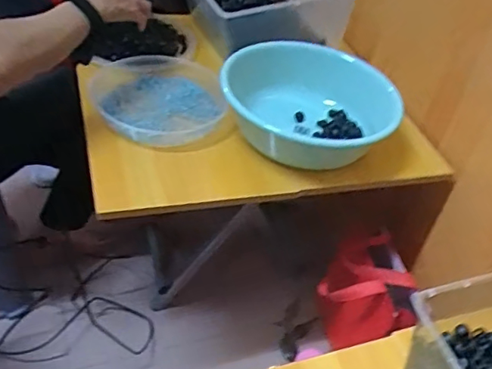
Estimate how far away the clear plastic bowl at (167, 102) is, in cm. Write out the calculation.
Edges: (91, 101), (226, 101)
Physical span ~ 23.6 cm
Span in the image = 226 - 91 = 135 px
Focal length ~ 530 px
Depth = focal length * physical span / span in the image = 530 * 23.6 / 135 = 92.7 cm
